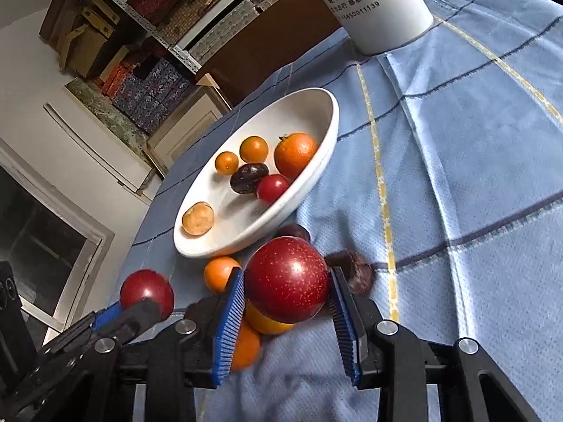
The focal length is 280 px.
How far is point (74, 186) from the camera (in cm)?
115.2
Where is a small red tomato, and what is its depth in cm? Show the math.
Location: (272, 185)
Endpoints: (260, 199), (282, 176)
Apparent span = √((282 − 260)² + (199 − 176)²) = 32 px
Real span ≈ 3.0 cm
Depth = focal length × real span ÷ apparent span = 280 × 3.0 ÷ 32 = 26.2 cm
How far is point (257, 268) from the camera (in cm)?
11.7
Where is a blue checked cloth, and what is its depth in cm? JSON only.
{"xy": [517, 195], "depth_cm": 12.3}
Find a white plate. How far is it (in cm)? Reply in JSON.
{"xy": [317, 118], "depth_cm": 32.5}
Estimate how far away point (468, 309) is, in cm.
11.3
